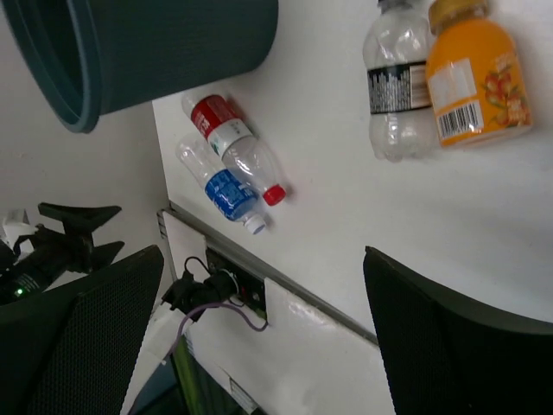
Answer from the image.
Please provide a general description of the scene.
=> Several bottles lie on a pale surface, with a dark, open container near the upper left. Cables and a dark socket panel are visible beyond the edge of the surface. Dark gripper fingers extend into the view from the bottom.
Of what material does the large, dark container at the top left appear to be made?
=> It appears to be made of plastic.
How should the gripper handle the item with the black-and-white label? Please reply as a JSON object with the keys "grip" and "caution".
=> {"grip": "Close the fingers gently around the middle of the body.", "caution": "Avoid squeezing hard, as the thin walls may buckle."}
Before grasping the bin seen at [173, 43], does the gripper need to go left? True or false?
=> True.
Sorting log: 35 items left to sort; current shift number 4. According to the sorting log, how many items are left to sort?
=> There are 35 items left to sort.
